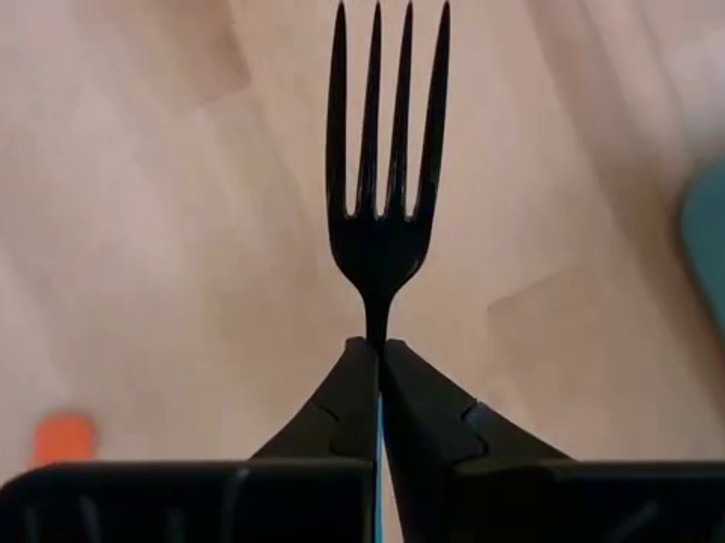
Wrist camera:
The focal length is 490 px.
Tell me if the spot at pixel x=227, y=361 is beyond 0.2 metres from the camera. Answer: No
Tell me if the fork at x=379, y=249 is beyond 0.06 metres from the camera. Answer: Yes
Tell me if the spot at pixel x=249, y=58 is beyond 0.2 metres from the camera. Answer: No
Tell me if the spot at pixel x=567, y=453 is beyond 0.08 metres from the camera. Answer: Yes
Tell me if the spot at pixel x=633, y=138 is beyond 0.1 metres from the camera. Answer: Yes
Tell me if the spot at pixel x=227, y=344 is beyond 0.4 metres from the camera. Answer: No
